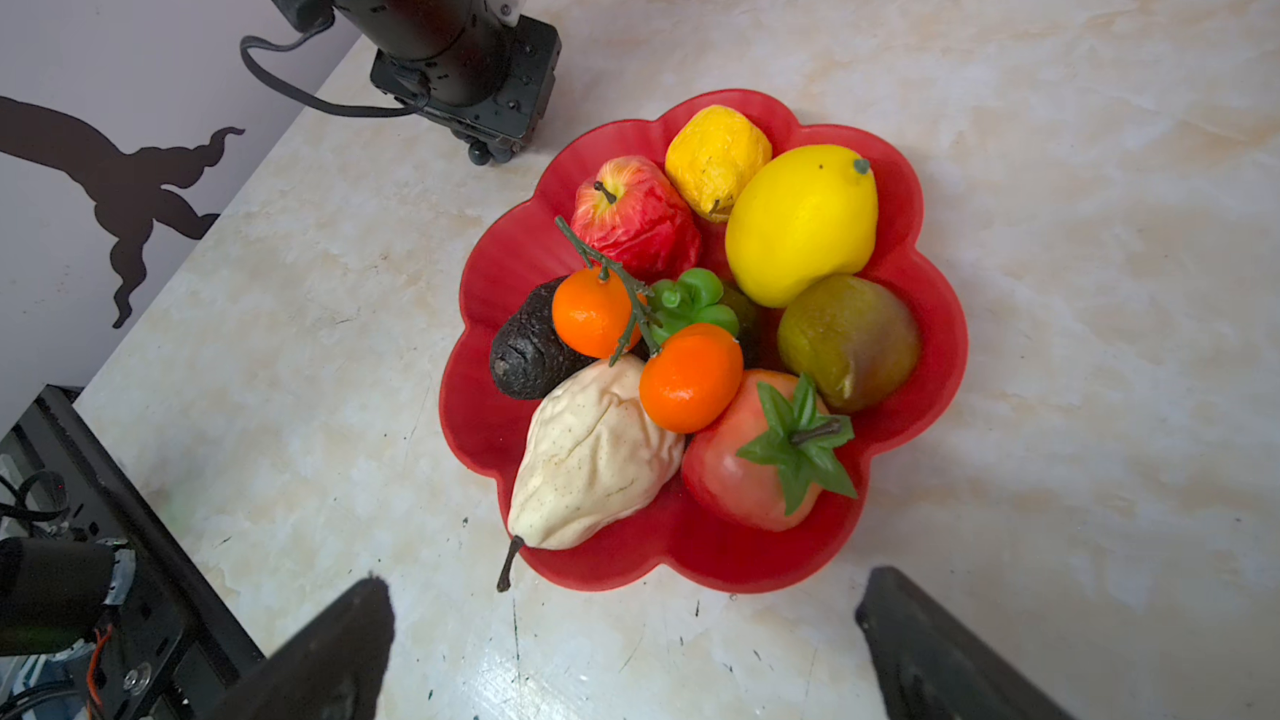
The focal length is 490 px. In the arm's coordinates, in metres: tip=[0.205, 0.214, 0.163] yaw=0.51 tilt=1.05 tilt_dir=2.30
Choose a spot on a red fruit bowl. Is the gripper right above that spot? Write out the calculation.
Red fruit bowl: at (491, 297)
Going straight down, the gripper lands at: (751, 628)
Gap right in the picture ≈ -0.130 m
Gap up in the picture ≈ 0.161 m
Picture right, in the arm's axes = (cos(yaw), sin(yaw)) = (cos(0.51), sin(0.51)) = (0.873, 0.488)
Picture up, in the arm's axes = (-sin(yaw), cos(yaw)) = (-0.488, 0.873)
Move = gap right * picture right + gap up * picture up = -0.130 * (0.873, 0.488) + 0.161 * (-0.488, 0.873) = (-0.192, 0.077) m
Goal = tip + move = (0.205, 0.214) + (-0.192, 0.077) = (0.013, 0.291) m
Length of the move = sqrt((-0.192)^2 + 0.077^2) = 0.207 m
Lined up (within 0.02 m)? 0.207 >= 0.02, so no
